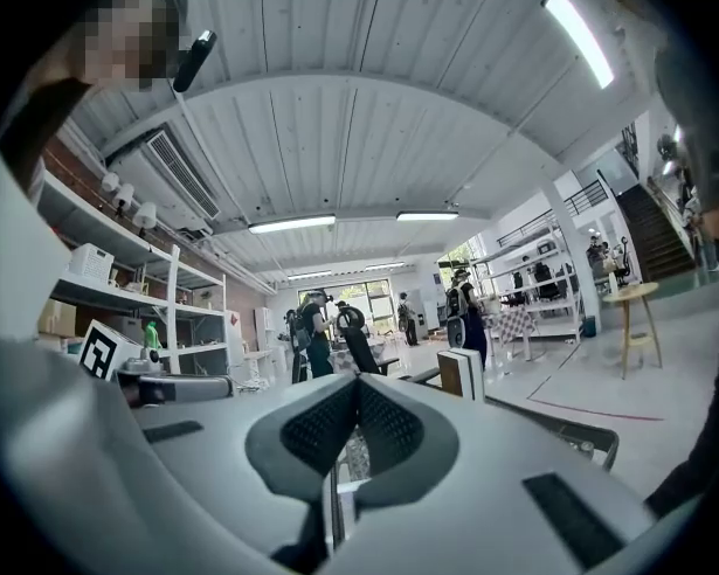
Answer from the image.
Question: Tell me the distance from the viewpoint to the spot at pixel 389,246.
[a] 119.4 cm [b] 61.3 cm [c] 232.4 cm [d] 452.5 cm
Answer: [d] 452.5 cm

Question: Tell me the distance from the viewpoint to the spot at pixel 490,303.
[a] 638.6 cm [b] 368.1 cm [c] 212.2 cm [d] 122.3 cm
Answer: [c] 212.2 cm

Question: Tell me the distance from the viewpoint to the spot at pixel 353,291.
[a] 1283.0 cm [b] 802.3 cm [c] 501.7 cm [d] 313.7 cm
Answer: [c] 501.7 cm

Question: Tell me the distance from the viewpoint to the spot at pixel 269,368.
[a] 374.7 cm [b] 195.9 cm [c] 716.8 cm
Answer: [a] 374.7 cm

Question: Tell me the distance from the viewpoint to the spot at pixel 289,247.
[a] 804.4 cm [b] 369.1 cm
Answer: [b] 369.1 cm

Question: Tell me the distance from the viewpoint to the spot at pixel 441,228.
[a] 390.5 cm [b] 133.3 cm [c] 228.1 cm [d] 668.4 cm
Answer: [a] 390.5 cm

